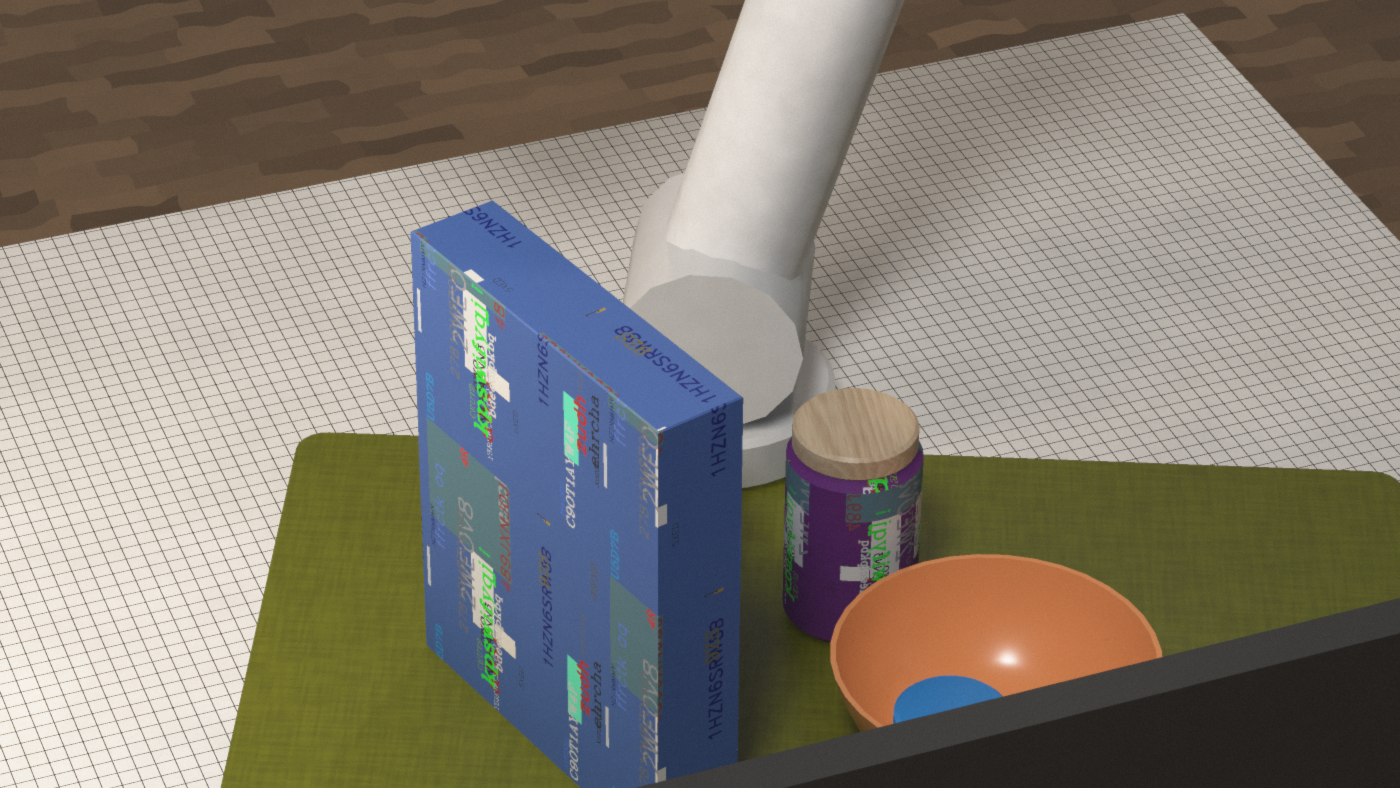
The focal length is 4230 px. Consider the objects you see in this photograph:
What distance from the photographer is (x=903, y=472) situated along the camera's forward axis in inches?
88.60

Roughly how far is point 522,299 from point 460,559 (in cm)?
19.4

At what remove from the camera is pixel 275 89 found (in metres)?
4.437

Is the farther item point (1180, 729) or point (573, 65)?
point (573, 65)

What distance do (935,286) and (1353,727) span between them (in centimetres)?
91.9

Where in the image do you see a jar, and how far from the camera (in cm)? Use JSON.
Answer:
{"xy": [848, 502], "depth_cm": 224.4}

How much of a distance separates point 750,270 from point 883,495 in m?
0.182

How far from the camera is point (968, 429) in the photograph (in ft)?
8.111

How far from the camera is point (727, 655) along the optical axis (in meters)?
2.118

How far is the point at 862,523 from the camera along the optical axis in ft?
7.388

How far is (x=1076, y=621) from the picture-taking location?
226.3cm

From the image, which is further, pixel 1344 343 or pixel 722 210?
pixel 1344 343

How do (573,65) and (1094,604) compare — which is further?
(573,65)

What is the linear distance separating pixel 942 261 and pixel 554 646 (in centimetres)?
53.8

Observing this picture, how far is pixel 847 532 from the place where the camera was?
2256 mm

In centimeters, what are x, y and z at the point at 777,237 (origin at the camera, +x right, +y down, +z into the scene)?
(4.3, -8.7, 235.2)

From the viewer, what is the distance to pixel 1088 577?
2256 mm

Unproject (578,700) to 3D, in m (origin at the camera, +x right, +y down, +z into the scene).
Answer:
(-0.062, 0.157, 2.175)
